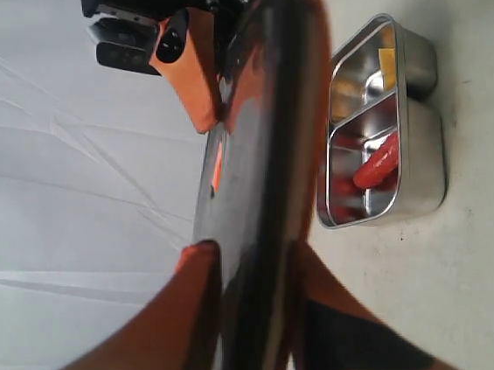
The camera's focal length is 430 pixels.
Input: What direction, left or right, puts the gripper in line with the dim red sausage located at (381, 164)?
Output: right
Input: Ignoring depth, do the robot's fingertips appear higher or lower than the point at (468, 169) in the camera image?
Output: lower
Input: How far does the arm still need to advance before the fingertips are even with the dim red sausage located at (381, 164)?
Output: approx. 34 cm
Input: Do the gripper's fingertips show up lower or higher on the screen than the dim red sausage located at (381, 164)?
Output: lower
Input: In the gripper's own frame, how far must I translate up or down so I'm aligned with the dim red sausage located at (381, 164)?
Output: down by 10 cm
